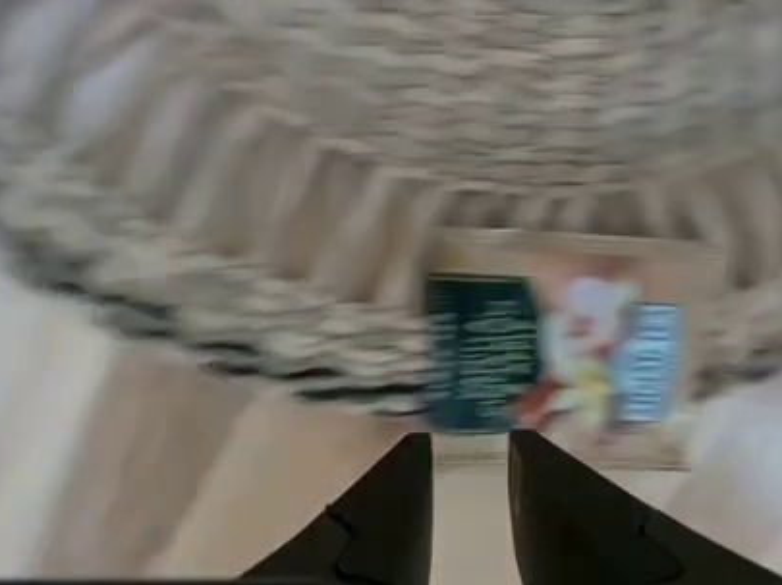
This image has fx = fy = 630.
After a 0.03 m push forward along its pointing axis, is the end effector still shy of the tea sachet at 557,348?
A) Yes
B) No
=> A) Yes
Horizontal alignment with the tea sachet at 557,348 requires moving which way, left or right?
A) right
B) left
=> A) right
